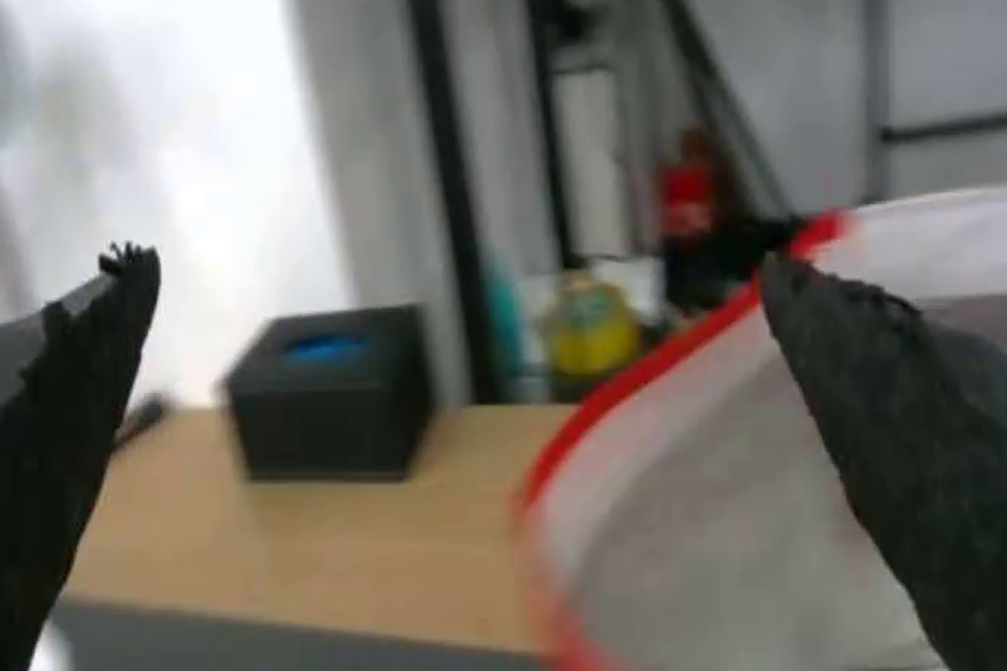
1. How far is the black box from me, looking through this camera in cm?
72.3
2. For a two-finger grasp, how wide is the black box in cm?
21.2
